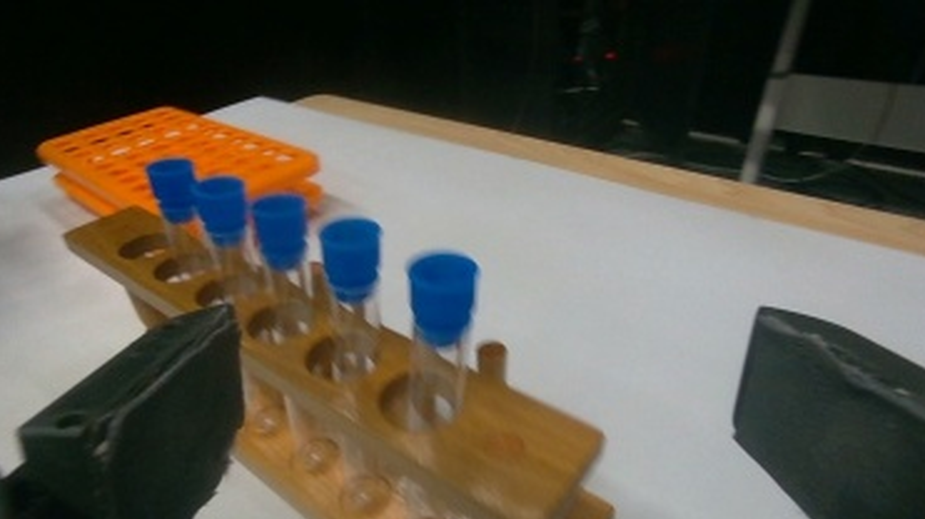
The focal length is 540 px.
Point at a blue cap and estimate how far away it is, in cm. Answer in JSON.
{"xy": [442, 273], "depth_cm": 12.7}
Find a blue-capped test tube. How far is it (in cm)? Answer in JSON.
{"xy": [280, 225], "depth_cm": 15.3}
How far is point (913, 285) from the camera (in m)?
0.306
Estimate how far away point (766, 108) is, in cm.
145.7
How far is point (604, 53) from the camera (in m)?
2.006
